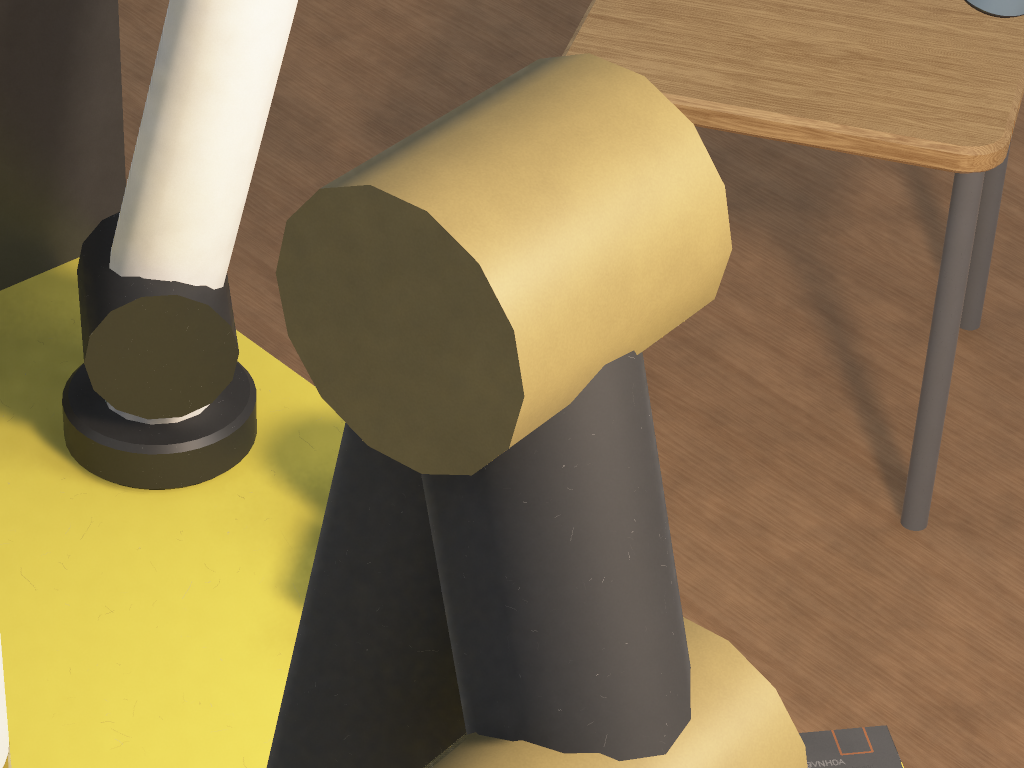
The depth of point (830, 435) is 3.10 meters.
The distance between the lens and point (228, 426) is 1.80 meters.
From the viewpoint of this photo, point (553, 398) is 0.82 meters away.
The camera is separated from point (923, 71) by 2.81 meters.
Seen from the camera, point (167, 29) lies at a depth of 1.66 meters.
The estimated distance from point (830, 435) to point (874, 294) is 0.28 meters.
